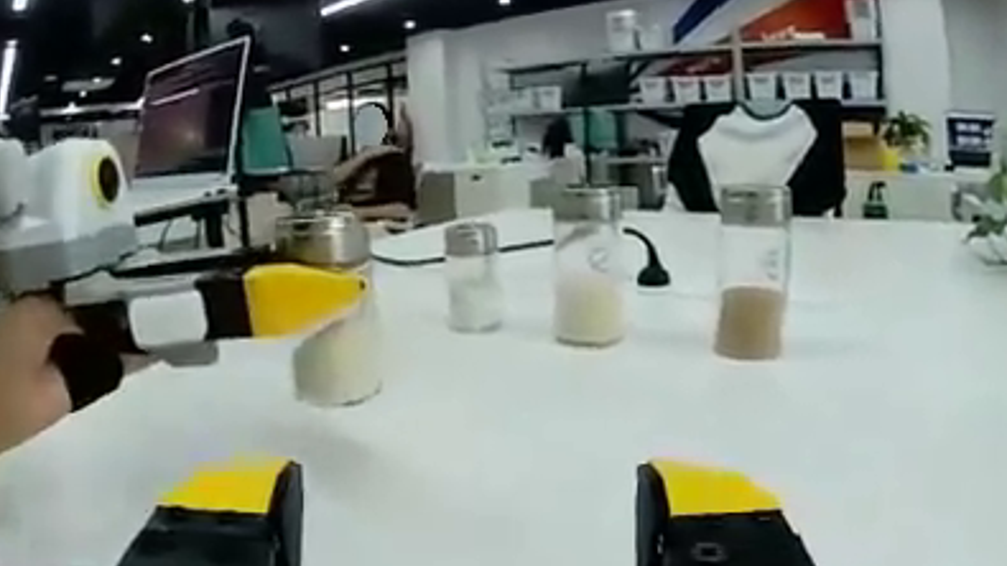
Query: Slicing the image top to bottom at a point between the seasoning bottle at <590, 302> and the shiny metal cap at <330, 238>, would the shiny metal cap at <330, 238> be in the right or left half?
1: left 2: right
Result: 1
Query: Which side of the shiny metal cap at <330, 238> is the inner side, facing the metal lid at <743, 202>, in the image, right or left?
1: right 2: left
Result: 1
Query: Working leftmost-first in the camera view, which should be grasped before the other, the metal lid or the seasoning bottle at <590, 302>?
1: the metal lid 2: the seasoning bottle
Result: 2
